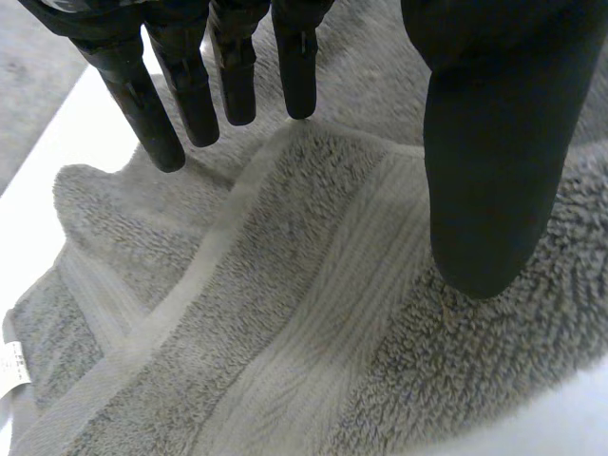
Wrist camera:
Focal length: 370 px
Point <24, 153> farther than point <22, 194> by?
A. 3.8 cm
B. 8.3 cm
B
Point <33, 98> farther than point <8, 215> by?
A. 15.3 cm
B. 10.6 cm
C. 22.0 cm
B
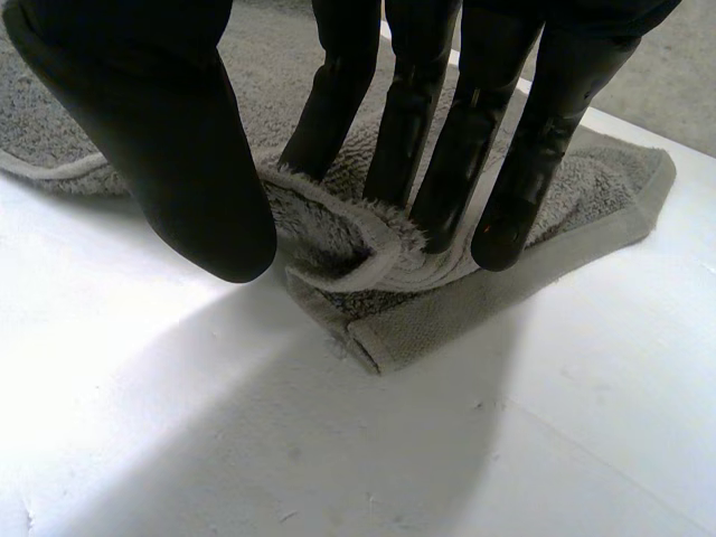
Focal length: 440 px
Point <625, 461> farther than point <256, 453> by? (in centimeters)
2.6 cm.
